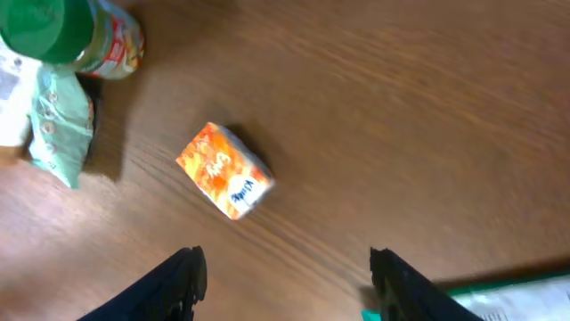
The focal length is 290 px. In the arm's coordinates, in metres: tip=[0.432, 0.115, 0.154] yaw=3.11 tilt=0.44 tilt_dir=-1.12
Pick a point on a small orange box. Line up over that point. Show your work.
Small orange box: at (225, 171)
Where the gripper would land: (322, 191)
Error right in the image ≈ -0.079 m
Error up in the image ≈ 0.018 m
Image right, in the arm's axes = (cos(yaw), sin(yaw)) = (cos(3.11), sin(3.11)) = (-1.000, 0.032)
Image up, in the arm's axes = (-sin(yaw), cos(yaw)) = (-0.032, -1.000)
Move = error right × image right + error up × image up = -0.079 × (-1.000, 0.032) + 0.018 × (-0.032, -1.000) = (0.078, -0.021) m
Target = tip + move = (0.432, 0.115) + (0.078, -0.021) = (0.510, 0.094) m
Length of the move = √(0.078² + (-0.021)²) = 0.081 m
Already lined up (within 0.02 m)? 0.081 ≥ 0.02, so no
